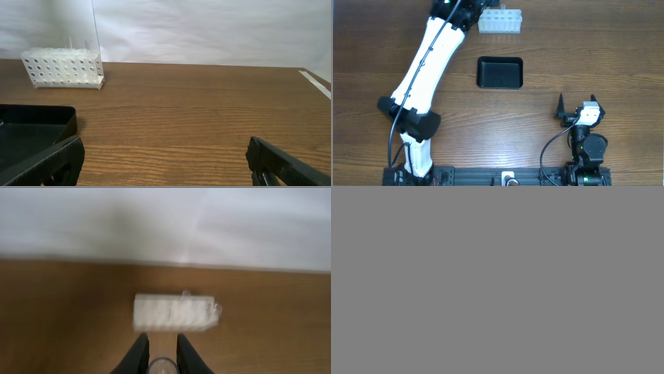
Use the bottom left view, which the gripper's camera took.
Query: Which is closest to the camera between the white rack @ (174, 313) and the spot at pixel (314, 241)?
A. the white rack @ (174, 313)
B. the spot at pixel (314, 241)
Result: A. the white rack @ (174, 313)
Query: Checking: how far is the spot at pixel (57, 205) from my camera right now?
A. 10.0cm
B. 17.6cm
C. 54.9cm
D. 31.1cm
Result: D. 31.1cm
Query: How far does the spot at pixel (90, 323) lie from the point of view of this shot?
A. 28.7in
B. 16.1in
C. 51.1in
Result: B. 16.1in
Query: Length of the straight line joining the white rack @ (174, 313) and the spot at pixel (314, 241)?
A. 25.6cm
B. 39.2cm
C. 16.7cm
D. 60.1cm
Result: B. 39.2cm
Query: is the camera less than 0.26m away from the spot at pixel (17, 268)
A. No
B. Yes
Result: A. No
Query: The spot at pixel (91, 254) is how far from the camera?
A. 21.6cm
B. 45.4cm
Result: B. 45.4cm
